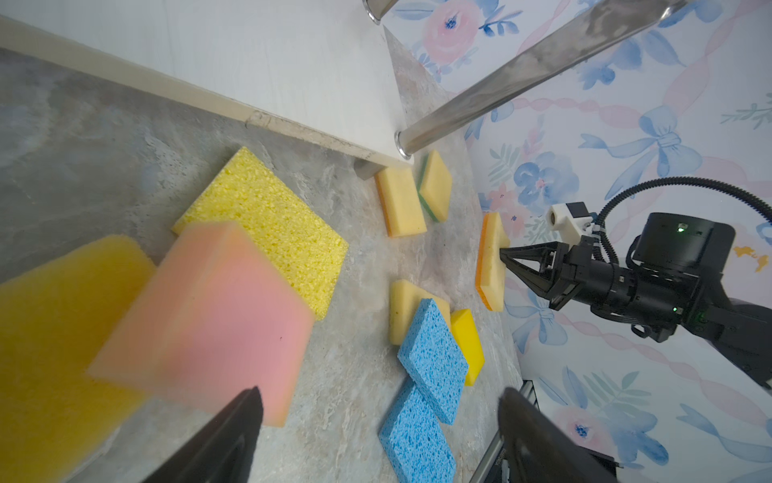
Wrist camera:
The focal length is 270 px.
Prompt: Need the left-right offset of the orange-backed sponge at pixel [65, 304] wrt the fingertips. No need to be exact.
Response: Left 13 cm

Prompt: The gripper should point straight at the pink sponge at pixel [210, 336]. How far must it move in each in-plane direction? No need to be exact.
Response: Left 7 cm / up 0 cm

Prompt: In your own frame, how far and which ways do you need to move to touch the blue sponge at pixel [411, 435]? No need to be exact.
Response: Right 4 cm / down 20 cm / forward 11 cm

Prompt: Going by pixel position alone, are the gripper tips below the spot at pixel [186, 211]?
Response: Yes

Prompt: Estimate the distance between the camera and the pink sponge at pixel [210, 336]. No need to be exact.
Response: 12 cm

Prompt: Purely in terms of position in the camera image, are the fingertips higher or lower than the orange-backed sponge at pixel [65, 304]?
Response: Lower

